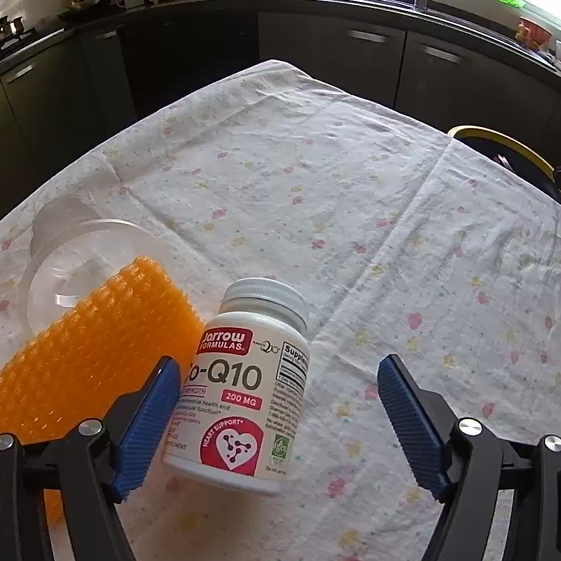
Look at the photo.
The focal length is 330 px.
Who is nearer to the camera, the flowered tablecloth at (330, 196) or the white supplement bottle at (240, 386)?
white supplement bottle
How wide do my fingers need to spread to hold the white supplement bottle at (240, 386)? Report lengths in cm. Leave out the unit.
4.2
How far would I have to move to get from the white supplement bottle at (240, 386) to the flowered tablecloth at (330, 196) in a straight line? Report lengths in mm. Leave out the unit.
163
